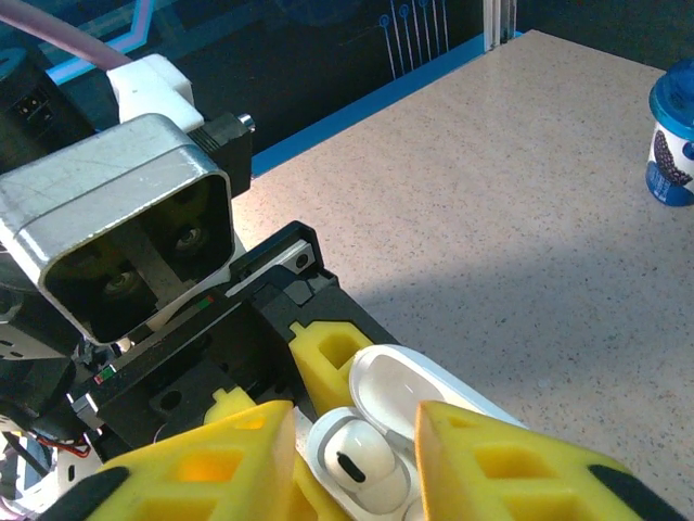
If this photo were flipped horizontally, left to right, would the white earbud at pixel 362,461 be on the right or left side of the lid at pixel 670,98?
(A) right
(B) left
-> (A)
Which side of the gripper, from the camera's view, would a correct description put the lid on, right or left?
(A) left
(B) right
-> (B)
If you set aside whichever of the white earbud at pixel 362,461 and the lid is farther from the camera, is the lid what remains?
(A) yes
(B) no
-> (B)
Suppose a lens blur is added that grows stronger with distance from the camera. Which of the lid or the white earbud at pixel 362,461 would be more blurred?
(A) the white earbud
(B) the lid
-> (B)
